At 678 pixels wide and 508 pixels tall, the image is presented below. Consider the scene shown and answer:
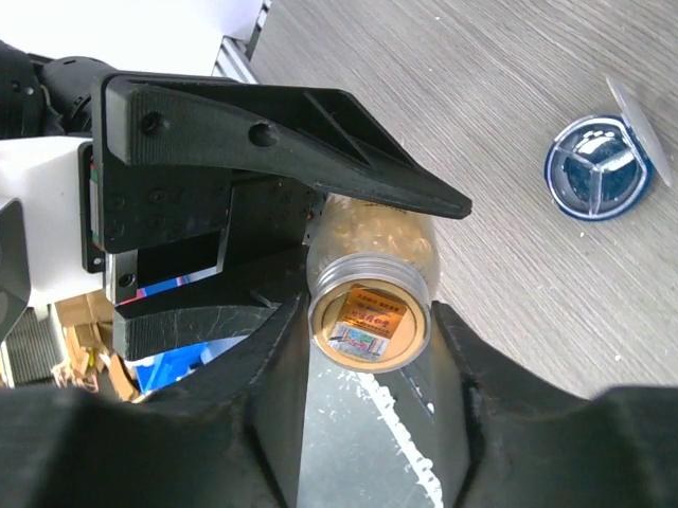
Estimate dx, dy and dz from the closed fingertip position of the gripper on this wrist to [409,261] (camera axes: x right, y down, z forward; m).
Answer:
(0.013, -0.015, 0.003)

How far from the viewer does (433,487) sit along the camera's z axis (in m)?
0.47

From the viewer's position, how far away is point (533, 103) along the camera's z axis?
0.35 m

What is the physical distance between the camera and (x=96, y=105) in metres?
0.14

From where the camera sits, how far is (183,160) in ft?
0.48

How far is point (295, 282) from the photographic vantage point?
20.3cm

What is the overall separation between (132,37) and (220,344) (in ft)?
1.62

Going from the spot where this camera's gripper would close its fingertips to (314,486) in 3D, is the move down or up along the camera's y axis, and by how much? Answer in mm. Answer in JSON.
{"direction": "down", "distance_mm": 309}

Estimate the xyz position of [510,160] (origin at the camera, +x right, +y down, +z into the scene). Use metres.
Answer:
(0.144, -0.079, 0.373)

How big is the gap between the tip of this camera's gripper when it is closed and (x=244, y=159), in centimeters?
6.3

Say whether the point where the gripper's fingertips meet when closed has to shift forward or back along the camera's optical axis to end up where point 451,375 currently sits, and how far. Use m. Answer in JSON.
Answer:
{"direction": "back", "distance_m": 0.065}

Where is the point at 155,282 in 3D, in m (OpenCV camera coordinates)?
(-0.073, 0.011, 0.191)

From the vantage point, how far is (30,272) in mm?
161

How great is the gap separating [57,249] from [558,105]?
33.6 cm

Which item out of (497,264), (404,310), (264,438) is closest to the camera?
(264,438)

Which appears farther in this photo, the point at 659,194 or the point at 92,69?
the point at 659,194

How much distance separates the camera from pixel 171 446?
1.99 inches

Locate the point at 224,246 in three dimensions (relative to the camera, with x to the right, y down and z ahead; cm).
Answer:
(-4.8, -0.3, 19.9)

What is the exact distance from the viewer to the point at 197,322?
0.18m

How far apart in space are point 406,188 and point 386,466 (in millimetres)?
452

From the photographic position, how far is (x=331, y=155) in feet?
0.52

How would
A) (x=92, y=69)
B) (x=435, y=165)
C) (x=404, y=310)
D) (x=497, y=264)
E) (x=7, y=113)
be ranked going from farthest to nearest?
(x=435, y=165) > (x=497, y=264) > (x=92, y=69) > (x=7, y=113) > (x=404, y=310)

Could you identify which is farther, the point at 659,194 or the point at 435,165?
the point at 435,165

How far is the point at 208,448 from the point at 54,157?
12.9 cm

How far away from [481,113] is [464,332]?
33.1 cm

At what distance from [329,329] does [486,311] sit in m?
0.29

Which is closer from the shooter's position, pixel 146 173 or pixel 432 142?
pixel 146 173
